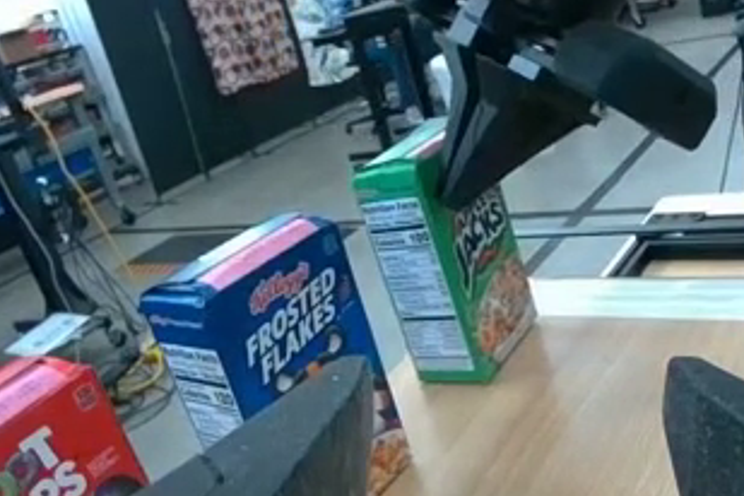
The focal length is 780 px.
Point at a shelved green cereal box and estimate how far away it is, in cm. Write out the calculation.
Location: (449, 258)
Edges: (383, 277), (513, 232)
Apparent size = √((513 - 383)² + (277 - 232)²) = 138 px
Physical size ≈ 7.3 cm
Depth = focal length × physical size / apparent size = 780 × 7.3 / 138 = 41.3 cm
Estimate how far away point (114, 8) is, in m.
5.10
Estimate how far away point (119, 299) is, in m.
3.56
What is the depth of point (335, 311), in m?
0.32
